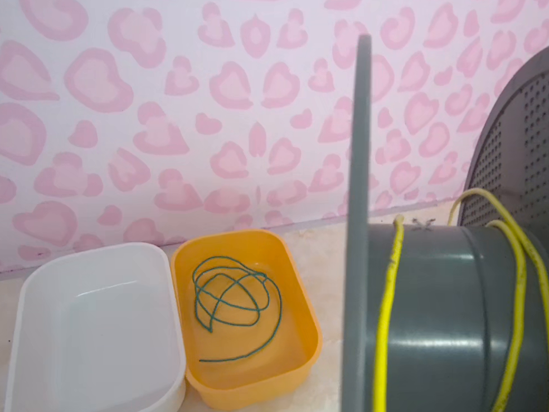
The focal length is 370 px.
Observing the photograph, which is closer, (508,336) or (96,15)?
(508,336)

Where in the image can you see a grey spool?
[442, 335]

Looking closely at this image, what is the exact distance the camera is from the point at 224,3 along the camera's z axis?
52.2 centimetres

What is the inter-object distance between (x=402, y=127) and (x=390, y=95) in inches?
2.73

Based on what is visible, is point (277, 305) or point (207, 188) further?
point (207, 188)

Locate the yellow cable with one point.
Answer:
(518, 324)

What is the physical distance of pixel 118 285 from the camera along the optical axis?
23.10 inches

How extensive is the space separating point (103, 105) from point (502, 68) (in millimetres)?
661

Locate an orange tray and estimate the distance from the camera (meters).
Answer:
(257, 387), 0.411 meters

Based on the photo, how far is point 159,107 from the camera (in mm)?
571

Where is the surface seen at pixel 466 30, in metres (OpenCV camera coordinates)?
(0.324, -0.275, 0.613)

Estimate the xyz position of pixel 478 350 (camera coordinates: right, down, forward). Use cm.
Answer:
(5.9, 3.9, 9.5)

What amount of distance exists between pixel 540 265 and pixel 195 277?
53.2cm

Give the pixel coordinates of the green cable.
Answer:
[228,295]

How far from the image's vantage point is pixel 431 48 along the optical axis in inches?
24.29

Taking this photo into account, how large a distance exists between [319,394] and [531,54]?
690 millimetres

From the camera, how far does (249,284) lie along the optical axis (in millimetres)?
595

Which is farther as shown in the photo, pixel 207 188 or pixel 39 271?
pixel 207 188

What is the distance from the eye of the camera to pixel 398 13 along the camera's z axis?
1.886ft

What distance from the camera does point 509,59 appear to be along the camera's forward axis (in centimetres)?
66.2

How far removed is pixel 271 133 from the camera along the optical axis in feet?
2.067
